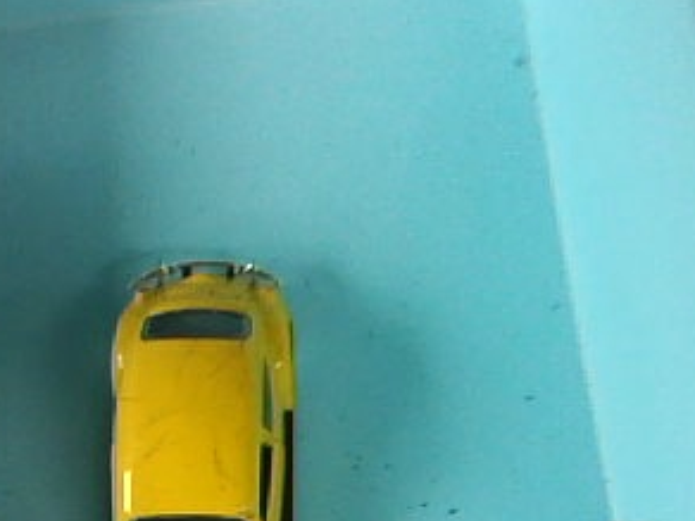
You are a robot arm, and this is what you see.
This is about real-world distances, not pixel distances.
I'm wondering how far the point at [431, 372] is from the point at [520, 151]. 6.9 cm.
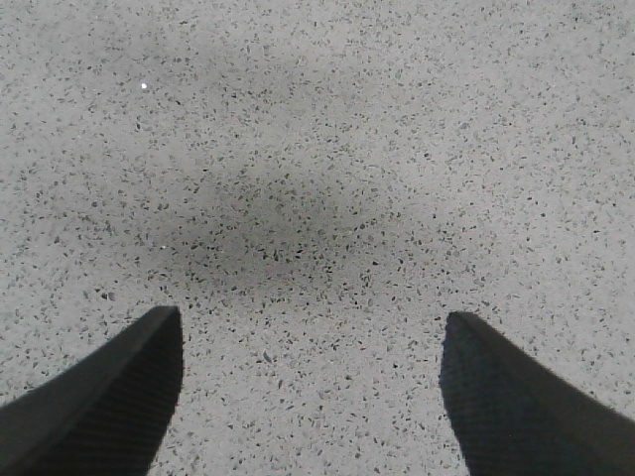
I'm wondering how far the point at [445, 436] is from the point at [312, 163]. 15.2 cm.
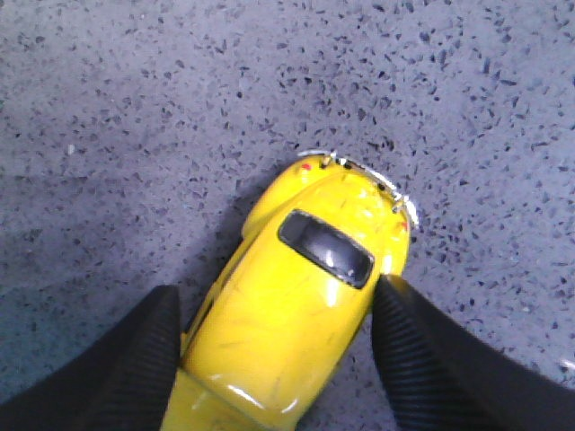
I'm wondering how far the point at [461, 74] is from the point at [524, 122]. 2.3 cm.
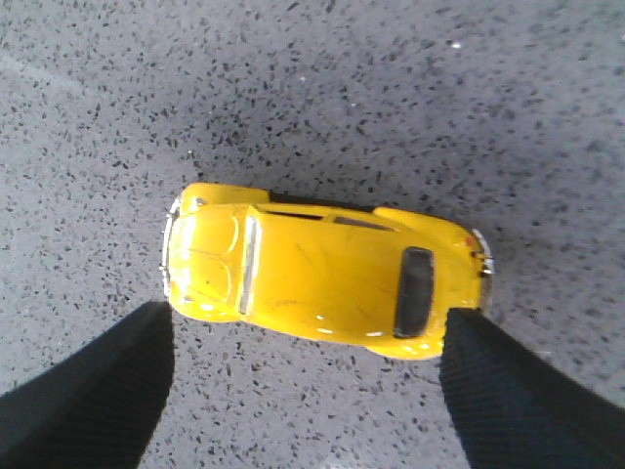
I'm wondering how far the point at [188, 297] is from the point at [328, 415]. 6.6 cm.
